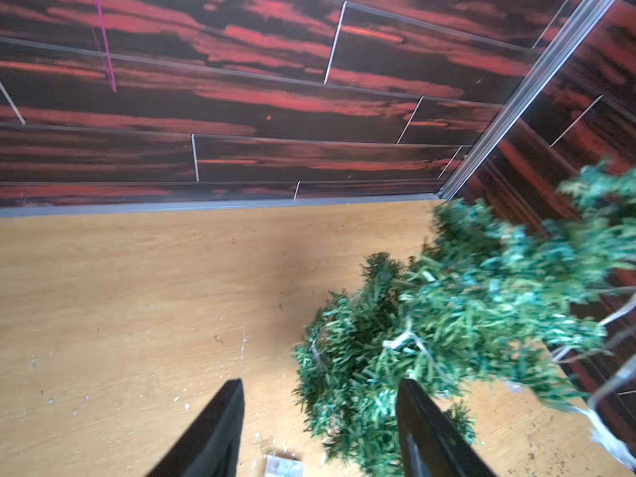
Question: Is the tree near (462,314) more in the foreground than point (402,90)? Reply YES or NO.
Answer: YES

